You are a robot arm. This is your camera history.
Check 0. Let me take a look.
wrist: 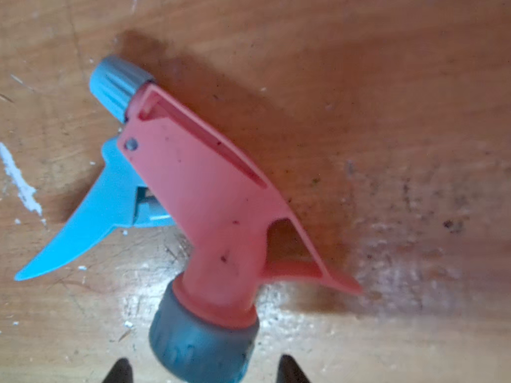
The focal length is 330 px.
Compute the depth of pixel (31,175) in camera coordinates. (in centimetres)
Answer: around 11.3 centimetres
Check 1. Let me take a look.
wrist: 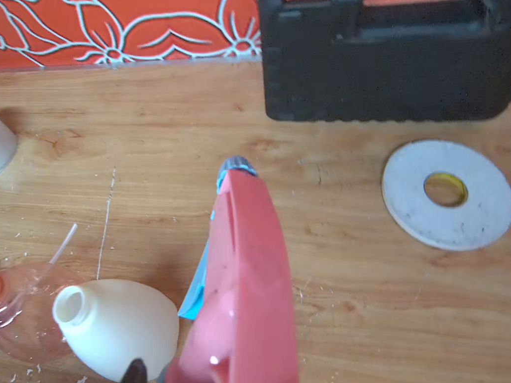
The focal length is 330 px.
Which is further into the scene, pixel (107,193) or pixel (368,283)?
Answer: pixel (107,193)
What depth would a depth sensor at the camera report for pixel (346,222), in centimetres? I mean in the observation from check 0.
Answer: around 10.6 centimetres
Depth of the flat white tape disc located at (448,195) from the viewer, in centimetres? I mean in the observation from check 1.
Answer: around 40.3 centimetres
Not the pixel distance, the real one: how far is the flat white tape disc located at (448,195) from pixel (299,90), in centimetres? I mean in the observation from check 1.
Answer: around 19.6 centimetres
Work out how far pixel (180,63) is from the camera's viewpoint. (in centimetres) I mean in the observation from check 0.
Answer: around 9.7 centimetres
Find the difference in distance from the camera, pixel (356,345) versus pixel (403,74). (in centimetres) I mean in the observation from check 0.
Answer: around 2.5 centimetres
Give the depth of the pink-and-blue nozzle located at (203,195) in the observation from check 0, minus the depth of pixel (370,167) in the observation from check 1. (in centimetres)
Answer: -34.2 centimetres
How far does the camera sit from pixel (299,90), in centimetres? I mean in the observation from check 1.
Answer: around 39.3 centimetres
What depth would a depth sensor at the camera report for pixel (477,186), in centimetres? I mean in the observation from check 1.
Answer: around 39.9 centimetres
